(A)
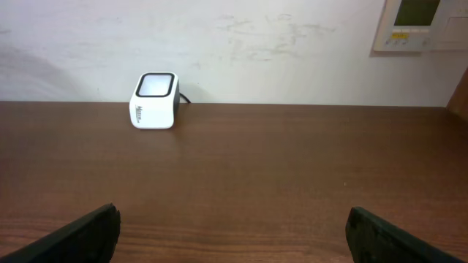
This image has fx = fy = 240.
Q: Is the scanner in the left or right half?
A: left
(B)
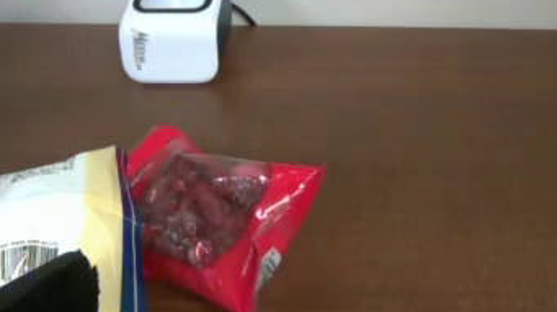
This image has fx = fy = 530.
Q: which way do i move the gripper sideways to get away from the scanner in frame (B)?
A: right
